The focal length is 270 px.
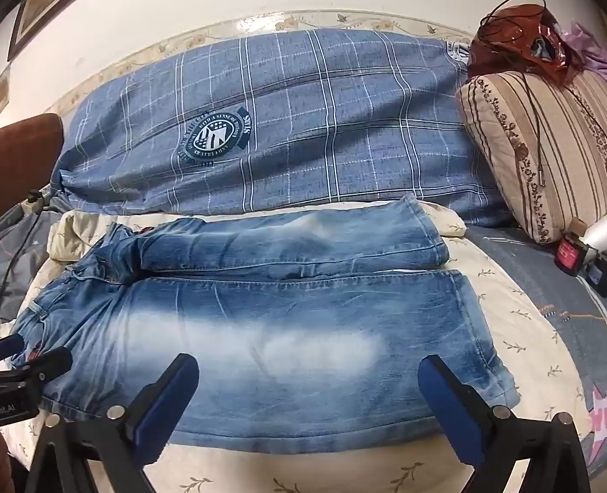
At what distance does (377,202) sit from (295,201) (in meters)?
0.144

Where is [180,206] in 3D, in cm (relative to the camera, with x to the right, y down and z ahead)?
(-24.9, -8.6, 49.7)

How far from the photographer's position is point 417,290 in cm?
23.8

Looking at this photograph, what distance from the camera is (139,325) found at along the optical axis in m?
0.236

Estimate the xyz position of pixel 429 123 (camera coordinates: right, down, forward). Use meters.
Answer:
(0.255, -0.260, 0.460)

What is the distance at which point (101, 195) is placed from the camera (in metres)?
0.493

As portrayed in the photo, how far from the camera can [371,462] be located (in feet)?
0.394

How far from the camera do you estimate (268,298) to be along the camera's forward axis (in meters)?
0.259

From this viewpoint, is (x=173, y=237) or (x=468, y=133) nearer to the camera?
(x=173, y=237)

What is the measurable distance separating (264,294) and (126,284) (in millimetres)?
204

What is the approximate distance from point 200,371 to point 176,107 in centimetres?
55.5

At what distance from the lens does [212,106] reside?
490mm

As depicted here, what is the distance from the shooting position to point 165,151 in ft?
1.592

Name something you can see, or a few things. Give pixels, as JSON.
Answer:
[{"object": "striped floral cushion", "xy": [560, 145]}]

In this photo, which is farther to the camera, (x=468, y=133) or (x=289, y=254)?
(x=468, y=133)

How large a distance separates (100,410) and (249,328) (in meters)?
0.164

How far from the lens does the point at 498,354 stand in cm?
17.1

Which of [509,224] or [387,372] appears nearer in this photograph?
[387,372]
